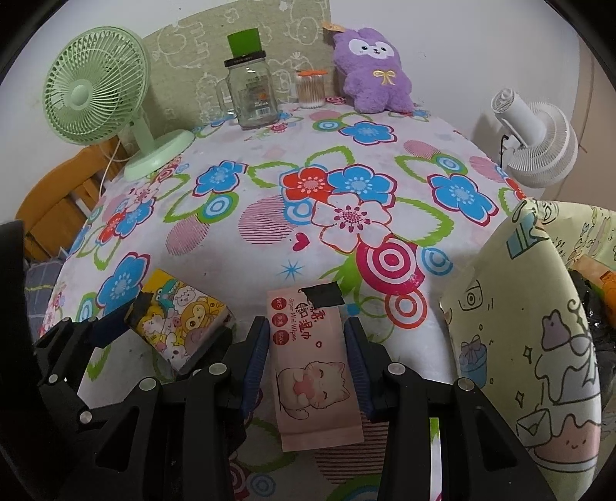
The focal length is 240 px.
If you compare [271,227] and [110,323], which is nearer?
[110,323]

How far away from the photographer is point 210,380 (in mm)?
69

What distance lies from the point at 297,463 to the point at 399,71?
1.777 ft

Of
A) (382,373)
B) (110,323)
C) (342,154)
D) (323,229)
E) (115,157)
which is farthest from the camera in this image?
(115,157)

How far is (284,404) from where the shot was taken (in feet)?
0.317

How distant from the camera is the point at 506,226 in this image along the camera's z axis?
0.068 meters

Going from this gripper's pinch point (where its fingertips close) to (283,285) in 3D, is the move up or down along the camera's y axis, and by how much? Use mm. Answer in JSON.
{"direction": "up", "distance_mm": 21}

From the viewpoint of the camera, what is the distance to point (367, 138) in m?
0.286

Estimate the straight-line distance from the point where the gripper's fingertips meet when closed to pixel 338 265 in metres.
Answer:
0.060

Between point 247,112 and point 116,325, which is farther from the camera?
point 247,112

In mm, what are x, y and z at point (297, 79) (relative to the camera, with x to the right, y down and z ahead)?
(-16, -346, 348)

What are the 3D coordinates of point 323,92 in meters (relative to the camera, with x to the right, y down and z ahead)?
(0.034, -0.340, 0.381)

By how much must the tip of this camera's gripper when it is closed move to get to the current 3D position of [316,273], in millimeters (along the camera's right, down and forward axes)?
(6, -30, 41)

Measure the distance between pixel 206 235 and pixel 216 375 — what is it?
0.550ft

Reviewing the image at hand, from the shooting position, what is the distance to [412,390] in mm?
63

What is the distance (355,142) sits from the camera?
28.3 centimetres

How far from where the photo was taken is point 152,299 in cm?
13.9

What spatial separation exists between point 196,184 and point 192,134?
222mm

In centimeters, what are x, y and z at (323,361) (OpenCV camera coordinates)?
(0.9, 4.6, 10.7)

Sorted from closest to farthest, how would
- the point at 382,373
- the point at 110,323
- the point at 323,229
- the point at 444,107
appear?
the point at 382,373 < the point at 110,323 < the point at 323,229 < the point at 444,107

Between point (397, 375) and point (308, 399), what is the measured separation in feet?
0.152

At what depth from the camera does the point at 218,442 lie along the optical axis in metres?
0.046

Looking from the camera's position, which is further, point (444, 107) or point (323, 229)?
point (444, 107)

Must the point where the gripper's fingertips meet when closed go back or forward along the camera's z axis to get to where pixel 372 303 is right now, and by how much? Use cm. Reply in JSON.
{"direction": "forward", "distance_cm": 2.2}

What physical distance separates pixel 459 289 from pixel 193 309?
154mm

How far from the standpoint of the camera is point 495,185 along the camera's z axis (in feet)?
0.684

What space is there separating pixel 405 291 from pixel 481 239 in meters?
0.098
